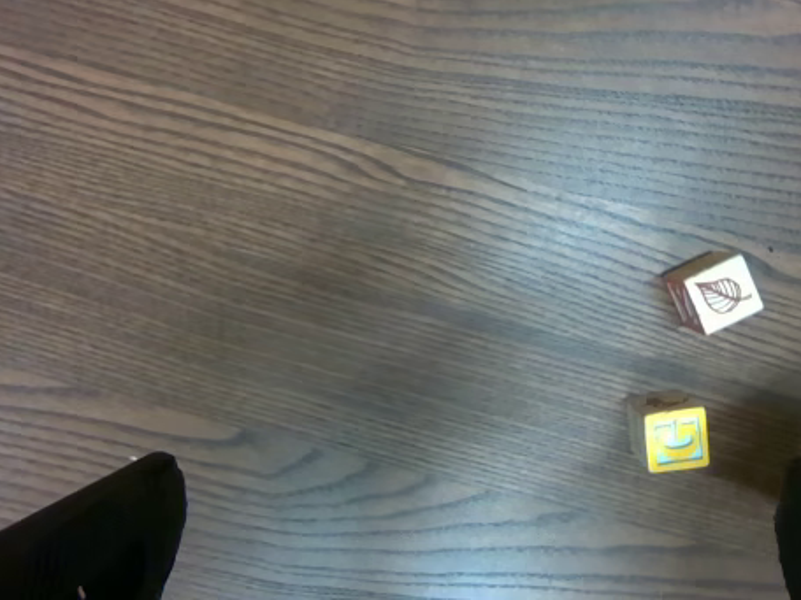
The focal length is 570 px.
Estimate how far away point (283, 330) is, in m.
0.295
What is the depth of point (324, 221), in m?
0.292
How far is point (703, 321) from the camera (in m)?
0.269
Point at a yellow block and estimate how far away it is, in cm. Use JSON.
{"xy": [675, 427], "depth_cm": 26.9}
